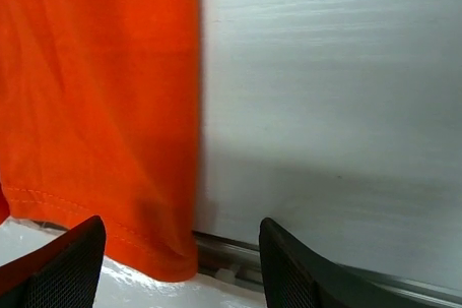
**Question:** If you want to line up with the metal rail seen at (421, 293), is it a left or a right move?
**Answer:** right

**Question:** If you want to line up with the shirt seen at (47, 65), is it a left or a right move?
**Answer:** left

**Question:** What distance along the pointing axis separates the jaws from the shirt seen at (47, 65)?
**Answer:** about 0.047 metres

